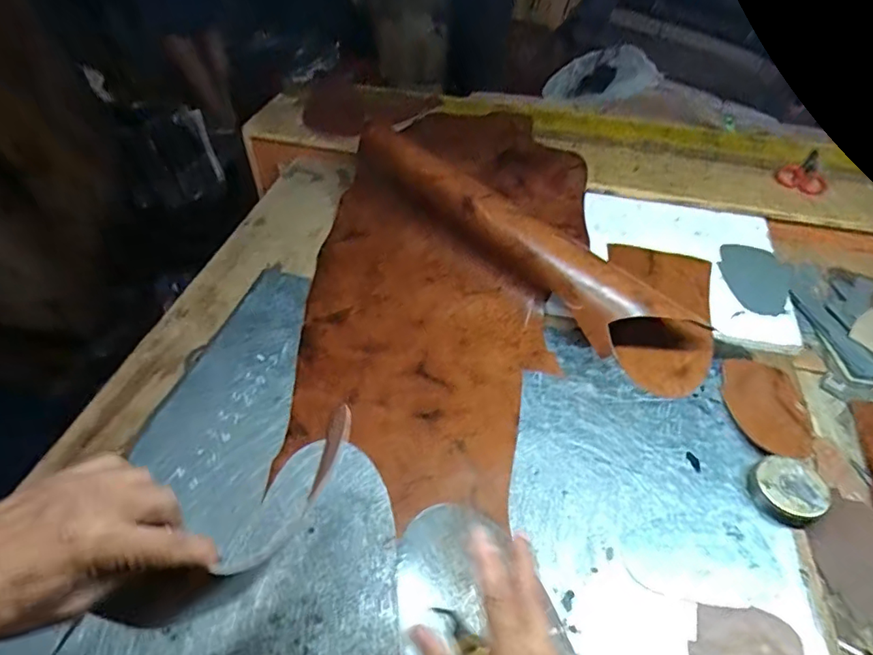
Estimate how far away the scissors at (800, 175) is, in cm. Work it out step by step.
Edges: (774, 178), (824, 179)
Physical size across the view ≈ 9.7 cm
Size in the image = √((824 − 774)² + (179 − 178)²) = 50 px
Focal length ≈ 520 px
Depth = focal length × physical size / size in the image = 520 × 9.7 / 50 = 100.9 cm
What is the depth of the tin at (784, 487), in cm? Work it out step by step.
Edges: (756, 463), (820, 517)
Physical size across the view ≈ 9.7 cm
Size in the image = √((820 − 756)² + (517 − 463)²) = 84 px
Depth = focal length × physical size / size in the image = 520 × 9.7 / 84 = 60.0 cm
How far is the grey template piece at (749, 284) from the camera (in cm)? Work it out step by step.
Edges: (721, 273), (790, 273)
Physical size across the view ≈ 11.3 cm
Size in the image = 790 − 721 = 69 px
Depth = focal length × physical size / size in the image = 520 × 11.3 / 69 = 85.2 cm
